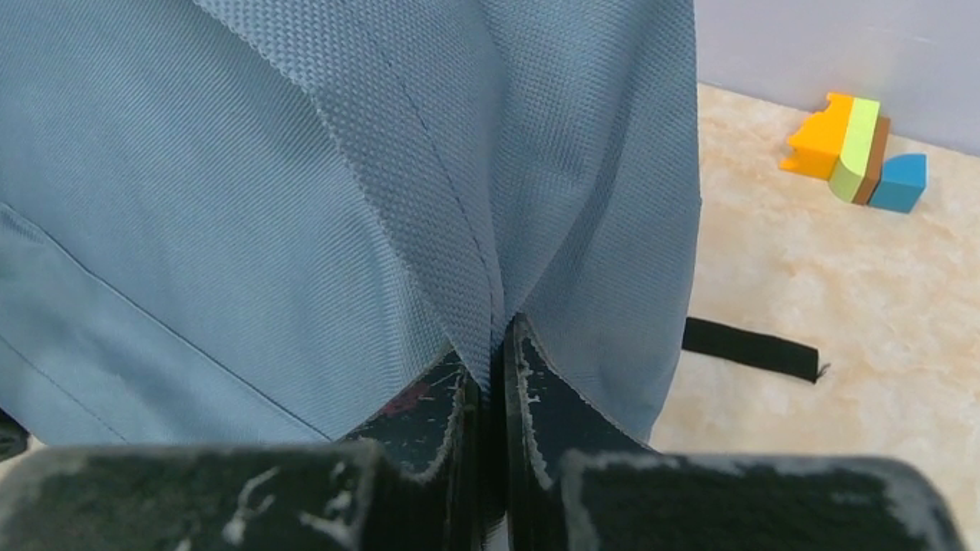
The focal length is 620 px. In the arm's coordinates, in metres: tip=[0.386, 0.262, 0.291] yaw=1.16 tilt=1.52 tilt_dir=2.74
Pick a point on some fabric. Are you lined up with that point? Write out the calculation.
Fabric: pixel (346, 45)
Going straight down, the gripper lands at: (497, 328)
Error right in the picture: about -0.009 m
Error up in the picture: about 0.001 m
Picture right, in the arm's axes = (cos(yaw), sin(yaw)) = (cos(1.16), sin(1.16)) = (0.399, 0.917)
Picture up, in the arm's axes = (-sin(yaw), cos(yaw)) = (-0.917, 0.399)
Move = error right * picture right + error up * picture up = -0.009 * (0.399, 0.917) + 0.001 * (-0.917, 0.399) = (-0.005, -0.008) m
New position = tip + move = (0.386, 0.262) + (-0.005, -0.008) = (0.381, 0.254) m
Length of the move = sqrt((-0.005)^2 + (-0.008)^2) = 0.009 m
Lined up (within 0.02 m)? 0.009 < 0.02, so yes
